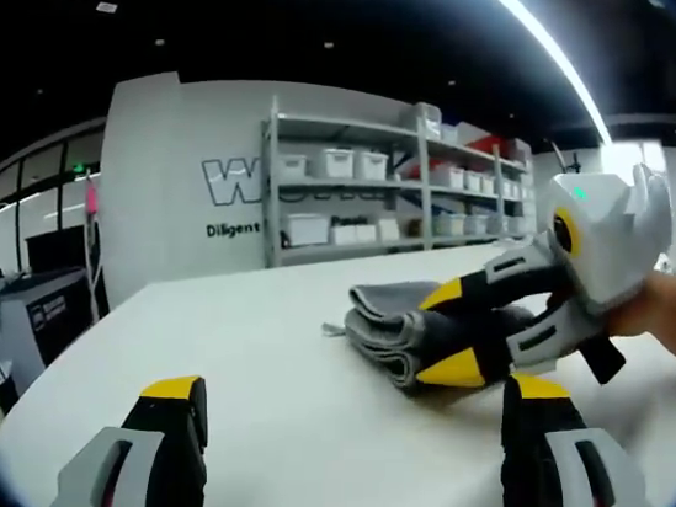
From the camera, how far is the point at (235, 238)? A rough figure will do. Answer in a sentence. The point at (235, 238) appears at a camera distance of 2.37 m.
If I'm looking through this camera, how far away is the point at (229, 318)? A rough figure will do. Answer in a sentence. The image puts the point at (229, 318) at a depth of 0.41 m.
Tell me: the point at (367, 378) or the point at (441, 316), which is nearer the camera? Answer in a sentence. In the comparison between the point at (367, 378) and the point at (441, 316), the closer to the camera is the point at (441, 316).
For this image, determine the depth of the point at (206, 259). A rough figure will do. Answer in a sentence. By my estimate, the point at (206, 259) is 2.26 m from the camera.
